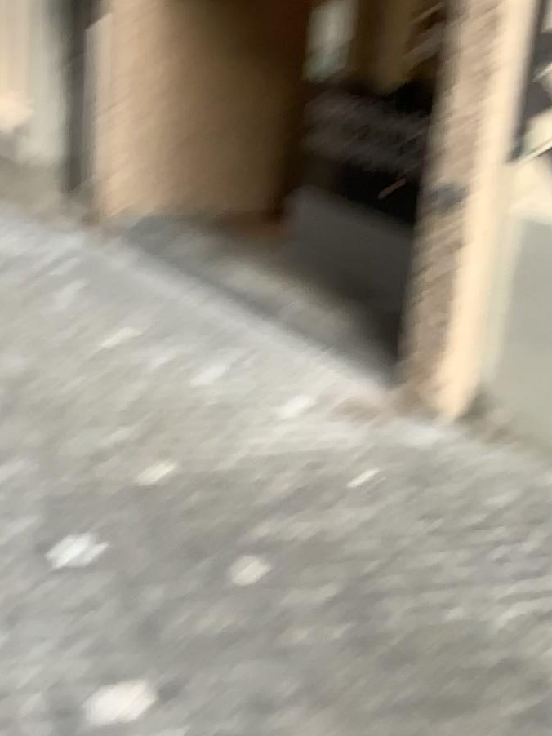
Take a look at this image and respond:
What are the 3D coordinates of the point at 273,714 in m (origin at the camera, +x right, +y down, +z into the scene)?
(0.00, 0.70, 2.63)

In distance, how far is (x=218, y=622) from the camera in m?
3.02

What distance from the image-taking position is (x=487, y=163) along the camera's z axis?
447cm

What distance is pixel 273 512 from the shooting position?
12.4 feet

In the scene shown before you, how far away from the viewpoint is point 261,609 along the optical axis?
10.2 ft

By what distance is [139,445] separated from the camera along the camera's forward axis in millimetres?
4266

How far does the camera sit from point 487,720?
2660 mm

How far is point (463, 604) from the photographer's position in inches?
127

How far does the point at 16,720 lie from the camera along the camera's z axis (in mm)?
2525

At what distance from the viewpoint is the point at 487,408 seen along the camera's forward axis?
4616 millimetres
